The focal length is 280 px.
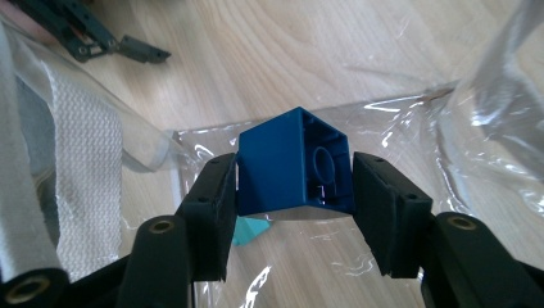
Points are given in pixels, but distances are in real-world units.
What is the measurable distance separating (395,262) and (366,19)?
24.4 cm

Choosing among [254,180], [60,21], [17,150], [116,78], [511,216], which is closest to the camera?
[17,150]

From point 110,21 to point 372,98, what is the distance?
26.5 cm

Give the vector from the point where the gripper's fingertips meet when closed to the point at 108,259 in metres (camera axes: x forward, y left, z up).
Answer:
(0.020, 0.087, -0.044)

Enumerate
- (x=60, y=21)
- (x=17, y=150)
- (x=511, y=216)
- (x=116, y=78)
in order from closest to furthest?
(x=17, y=150) < (x=60, y=21) < (x=511, y=216) < (x=116, y=78)

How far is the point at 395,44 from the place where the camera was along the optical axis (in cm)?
25.3

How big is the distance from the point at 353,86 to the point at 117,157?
199 millimetres

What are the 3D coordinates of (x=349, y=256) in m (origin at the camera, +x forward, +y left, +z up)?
(0.236, -0.066, -0.087)

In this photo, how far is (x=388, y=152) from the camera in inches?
9.56

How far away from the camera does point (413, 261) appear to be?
0.074 m

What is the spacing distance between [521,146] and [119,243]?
0.309 metres

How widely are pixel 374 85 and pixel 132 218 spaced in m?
0.250

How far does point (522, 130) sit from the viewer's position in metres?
0.237

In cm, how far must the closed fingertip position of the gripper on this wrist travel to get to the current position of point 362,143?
15.2

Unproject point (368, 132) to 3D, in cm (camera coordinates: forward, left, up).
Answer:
(24.6, -8.6, 1.9)

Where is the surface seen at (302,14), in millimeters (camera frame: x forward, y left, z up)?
(261, -29, 131)

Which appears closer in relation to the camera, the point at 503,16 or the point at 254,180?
the point at 254,180

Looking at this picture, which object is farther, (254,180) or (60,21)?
(60,21)

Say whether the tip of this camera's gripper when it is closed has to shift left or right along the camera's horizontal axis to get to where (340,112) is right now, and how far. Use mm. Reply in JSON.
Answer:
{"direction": "right", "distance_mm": 53}

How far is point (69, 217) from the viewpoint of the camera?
12.5cm

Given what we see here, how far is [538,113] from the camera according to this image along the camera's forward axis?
0.780 ft

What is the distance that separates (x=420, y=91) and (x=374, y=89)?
0.040 m

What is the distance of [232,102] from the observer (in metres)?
0.257

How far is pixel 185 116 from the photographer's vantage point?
0.260 metres

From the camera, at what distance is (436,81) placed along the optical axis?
24.7 centimetres

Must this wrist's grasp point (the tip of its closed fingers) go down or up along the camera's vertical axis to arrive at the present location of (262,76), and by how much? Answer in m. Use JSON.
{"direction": "up", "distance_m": 0.078}
